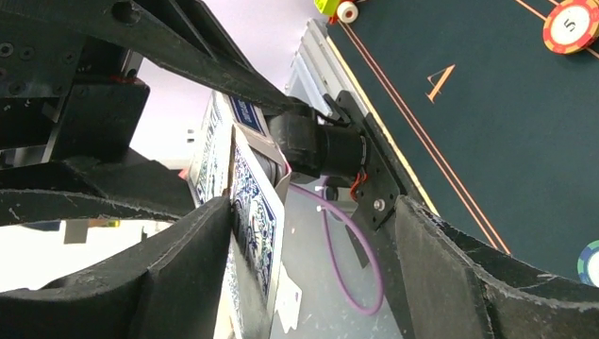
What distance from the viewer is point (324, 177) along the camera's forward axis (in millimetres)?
590

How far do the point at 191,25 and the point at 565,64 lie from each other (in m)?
0.270

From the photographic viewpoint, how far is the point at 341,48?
601 mm

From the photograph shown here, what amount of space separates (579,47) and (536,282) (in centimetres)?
26.7

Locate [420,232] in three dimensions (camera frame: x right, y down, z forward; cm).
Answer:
(3.2, 1.7, 10.8)

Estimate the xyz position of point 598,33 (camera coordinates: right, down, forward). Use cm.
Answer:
(20.1, -9.1, 26.1)

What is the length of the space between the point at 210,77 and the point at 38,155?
0.284 feet

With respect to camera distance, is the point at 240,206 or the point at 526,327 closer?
the point at 526,327

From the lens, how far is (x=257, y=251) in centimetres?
12.2

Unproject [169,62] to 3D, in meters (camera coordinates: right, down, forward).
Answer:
(-0.052, -0.043, 0.164)

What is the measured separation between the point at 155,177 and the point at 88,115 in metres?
0.045

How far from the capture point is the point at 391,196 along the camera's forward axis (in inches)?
18.03

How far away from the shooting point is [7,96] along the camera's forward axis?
158mm

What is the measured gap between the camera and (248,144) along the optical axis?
137 mm

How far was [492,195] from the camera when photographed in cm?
34.4

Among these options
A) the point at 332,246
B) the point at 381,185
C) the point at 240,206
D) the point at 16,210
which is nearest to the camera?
the point at 240,206

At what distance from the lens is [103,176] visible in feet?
0.649

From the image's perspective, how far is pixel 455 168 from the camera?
1.258ft

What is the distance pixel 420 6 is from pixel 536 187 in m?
0.245

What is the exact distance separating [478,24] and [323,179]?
0.984 feet

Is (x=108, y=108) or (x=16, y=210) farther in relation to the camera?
(x=108, y=108)

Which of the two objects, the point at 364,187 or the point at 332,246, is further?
the point at 332,246

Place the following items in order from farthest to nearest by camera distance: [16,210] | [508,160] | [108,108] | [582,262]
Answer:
[508,160] → [582,262] → [108,108] → [16,210]
